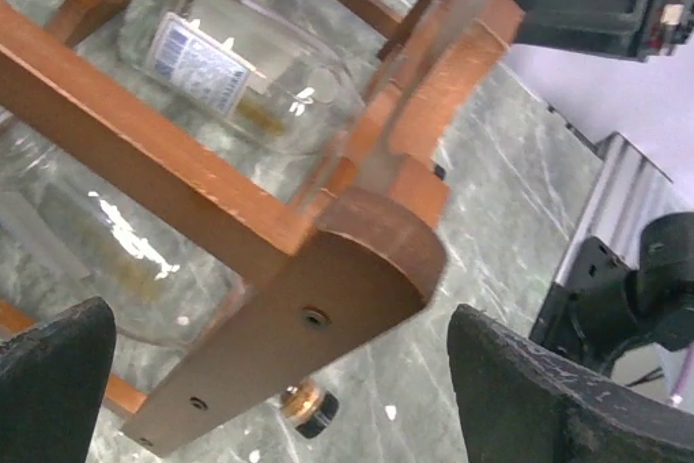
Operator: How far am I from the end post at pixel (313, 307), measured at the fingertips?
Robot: 0.010 meters
